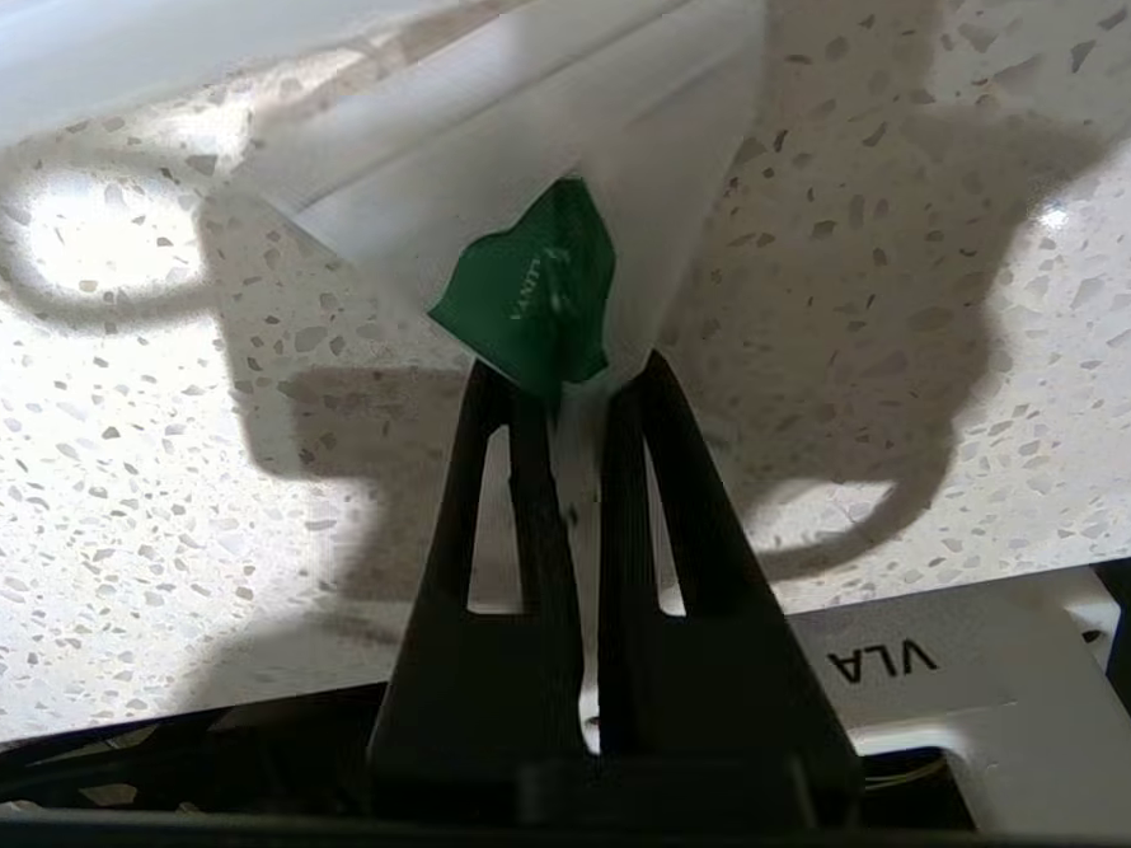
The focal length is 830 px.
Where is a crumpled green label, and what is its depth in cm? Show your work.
Position in the image: (531, 287)
Edges: (495, 233), (599, 374)
Apparent span = √((599 − 495)² + (374 − 233)²) = 175 px
Physical span ≈ 2.4 cm
Distance = focal length × physical span / apparent span = 830 × 2.4 / 175 = 11.4 cm
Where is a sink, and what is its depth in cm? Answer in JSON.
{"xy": [4, 60], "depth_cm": 9.9}
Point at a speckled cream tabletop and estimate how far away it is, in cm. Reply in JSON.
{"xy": [4, 465], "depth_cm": 14.2}
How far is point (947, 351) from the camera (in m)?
0.126
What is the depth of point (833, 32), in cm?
9.7
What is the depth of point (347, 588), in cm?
16.3
